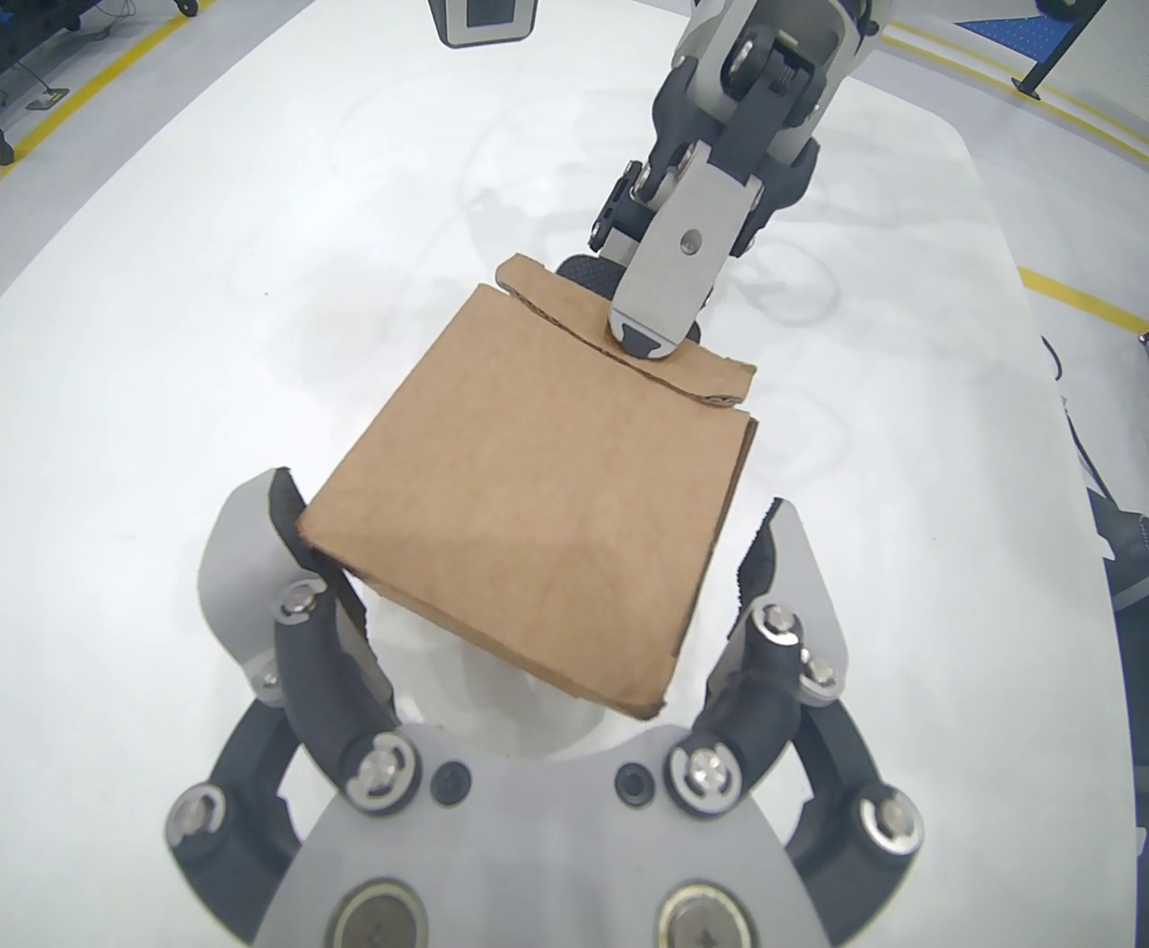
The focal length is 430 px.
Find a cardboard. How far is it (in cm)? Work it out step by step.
Position in the image: (540, 488)
Endpoints: (390, 399), (710, 553)
Span in the image = √((710 - 390)² + (553 - 399)²) = 355 px
Actual span ≈ 8.5 cm
Distance from the camera = focal length × actual span / span in the image = 430 × 8.5 / 355 = 10.3 cm
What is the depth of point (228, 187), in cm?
22.5
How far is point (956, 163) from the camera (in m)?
0.349
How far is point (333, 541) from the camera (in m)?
0.087
